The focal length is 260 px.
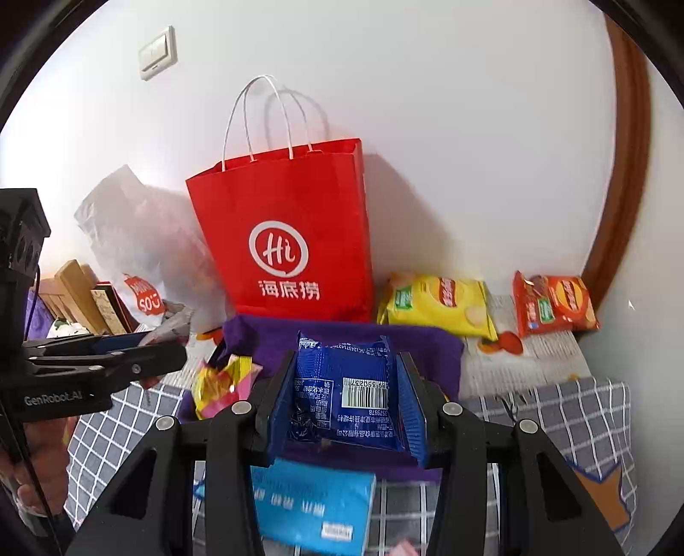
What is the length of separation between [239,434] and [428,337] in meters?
0.326

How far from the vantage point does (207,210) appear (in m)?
0.305

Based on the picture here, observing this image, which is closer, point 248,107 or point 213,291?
point 248,107

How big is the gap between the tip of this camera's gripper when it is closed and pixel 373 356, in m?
0.024

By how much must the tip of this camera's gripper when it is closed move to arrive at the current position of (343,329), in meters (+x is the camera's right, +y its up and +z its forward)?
(-0.006, -0.020, 0.253)

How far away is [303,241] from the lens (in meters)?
0.316

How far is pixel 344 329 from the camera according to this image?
1.253 feet

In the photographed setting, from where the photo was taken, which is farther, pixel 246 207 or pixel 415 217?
pixel 415 217

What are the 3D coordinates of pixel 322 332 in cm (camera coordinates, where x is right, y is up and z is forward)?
(-3.5, -6.3, 39.0)

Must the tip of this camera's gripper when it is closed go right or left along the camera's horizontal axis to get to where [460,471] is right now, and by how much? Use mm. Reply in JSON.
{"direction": "right", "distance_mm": 26}

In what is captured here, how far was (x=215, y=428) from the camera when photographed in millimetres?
64

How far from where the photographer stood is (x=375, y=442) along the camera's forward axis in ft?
0.297

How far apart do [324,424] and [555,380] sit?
380mm

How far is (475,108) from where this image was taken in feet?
0.871

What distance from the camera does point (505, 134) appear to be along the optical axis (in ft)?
0.918

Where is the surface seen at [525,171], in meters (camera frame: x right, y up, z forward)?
(0.276, 0.184, 0.308)

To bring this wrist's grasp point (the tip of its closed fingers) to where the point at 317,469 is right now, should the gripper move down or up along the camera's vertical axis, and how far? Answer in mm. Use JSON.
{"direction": "down", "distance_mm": 127}

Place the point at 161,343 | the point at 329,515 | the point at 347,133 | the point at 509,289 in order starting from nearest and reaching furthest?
the point at 161,343 < the point at 329,515 < the point at 347,133 < the point at 509,289

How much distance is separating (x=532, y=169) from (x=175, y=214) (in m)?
0.584

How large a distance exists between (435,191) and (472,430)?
0.365 meters

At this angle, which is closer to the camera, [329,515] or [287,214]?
[329,515]

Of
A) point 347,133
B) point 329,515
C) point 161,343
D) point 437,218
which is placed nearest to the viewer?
point 161,343

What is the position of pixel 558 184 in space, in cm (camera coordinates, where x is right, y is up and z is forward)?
(35.0, 17.5, 30.4)

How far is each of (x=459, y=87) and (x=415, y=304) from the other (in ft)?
1.067

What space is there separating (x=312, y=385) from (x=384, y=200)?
1.110 feet

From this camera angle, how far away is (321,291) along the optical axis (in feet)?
1.183

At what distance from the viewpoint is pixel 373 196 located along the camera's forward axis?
379 mm
